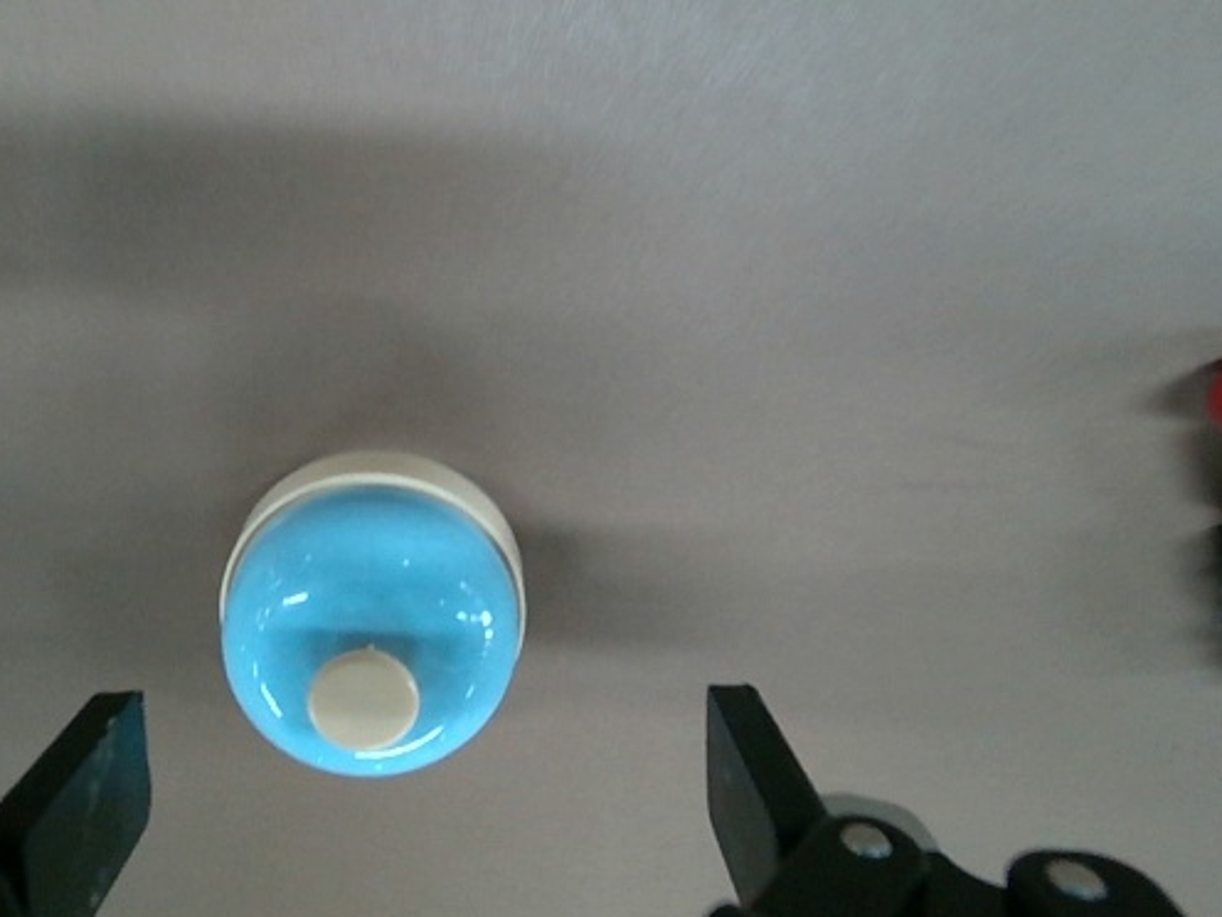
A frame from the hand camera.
In this image, is the blue bell narrower than 14 centimetres? Write 1 for yes and 0 for no.
Answer:
1
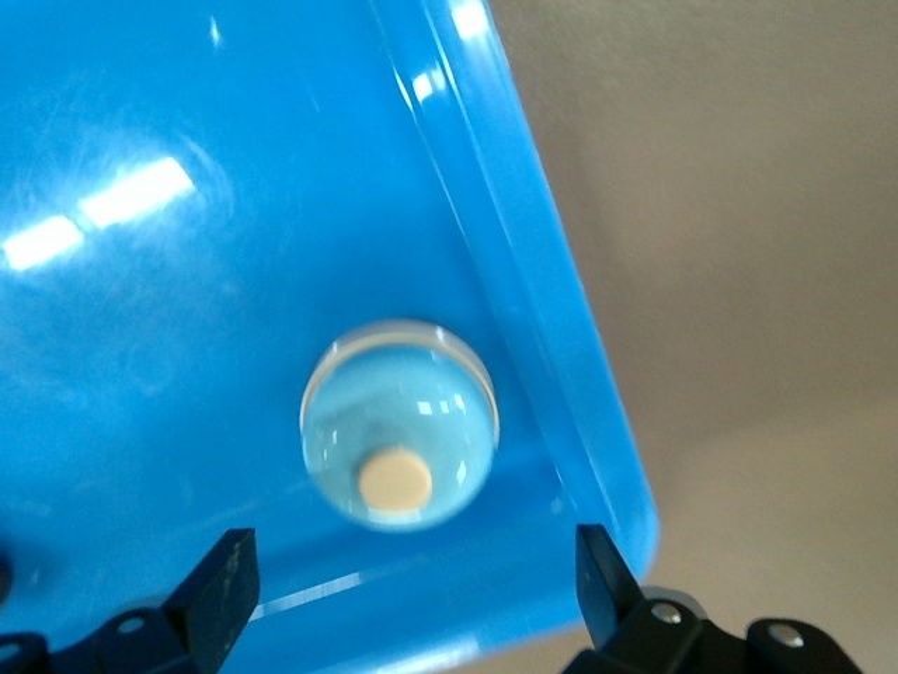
In this image, is the pale blue bell narrower than 10 centimetres? Write 1 for yes and 0 for no.
Answer:
1
